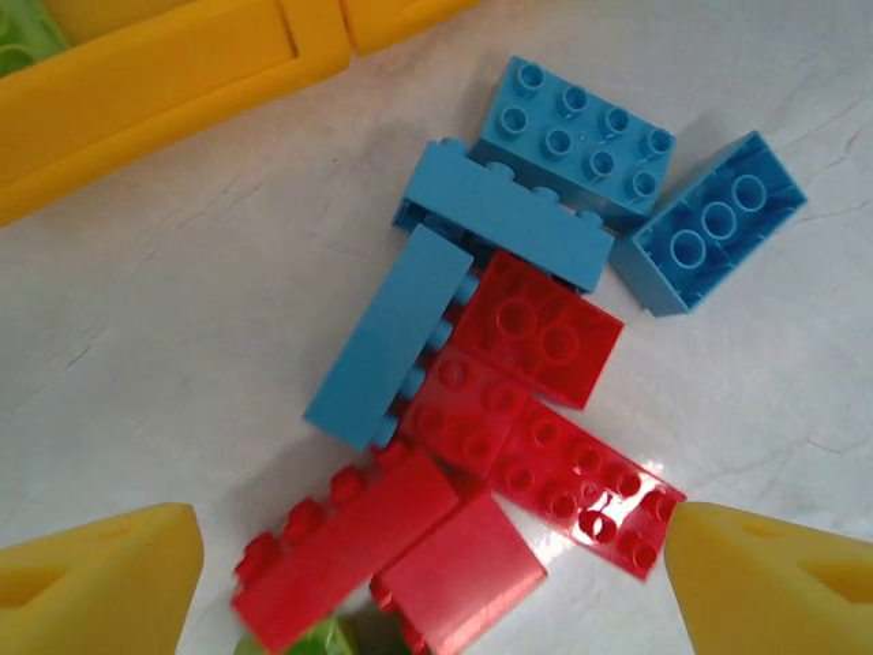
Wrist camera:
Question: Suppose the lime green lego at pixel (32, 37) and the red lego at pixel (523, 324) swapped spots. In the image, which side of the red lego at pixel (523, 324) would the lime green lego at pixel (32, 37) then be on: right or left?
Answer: Right.

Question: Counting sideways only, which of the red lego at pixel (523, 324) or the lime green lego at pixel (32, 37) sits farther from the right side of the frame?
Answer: The lime green lego.

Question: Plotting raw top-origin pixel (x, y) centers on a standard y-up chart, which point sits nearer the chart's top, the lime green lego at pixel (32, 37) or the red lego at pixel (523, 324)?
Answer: The red lego.

